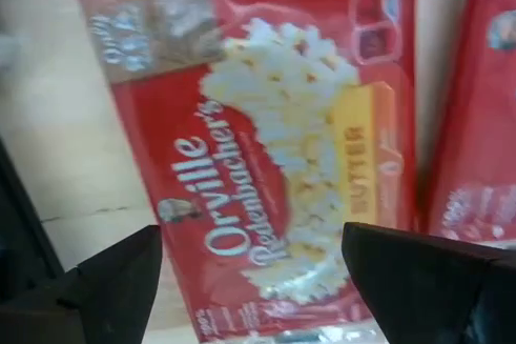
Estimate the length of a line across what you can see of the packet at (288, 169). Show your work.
Actual size ≈ 9.8 cm
Endpoints: (141, 169), (413, 169)
Size in pixels = 413 - 141 = 272 px
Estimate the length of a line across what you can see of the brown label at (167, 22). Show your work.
Actual size ≈ 3.7 cm
Endpoints: (94, 39), (213, 12)
Size in pixels = sqrt((213 - 94)^2 + (39 - 12)^2) = 122 px
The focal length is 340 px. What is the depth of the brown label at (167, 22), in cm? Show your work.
Distance from the camera = focal length * actual size / size in pixels = 340 * 3.7 / 122 = 10.3 cm
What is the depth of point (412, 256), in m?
0.077
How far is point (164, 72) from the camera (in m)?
0.108
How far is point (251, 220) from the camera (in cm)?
13.1
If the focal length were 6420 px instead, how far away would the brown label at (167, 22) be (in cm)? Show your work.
Distance from the camera = focal length * actual size / size in pixels = 6420 * 3.7 / 122 = 194.7 cm
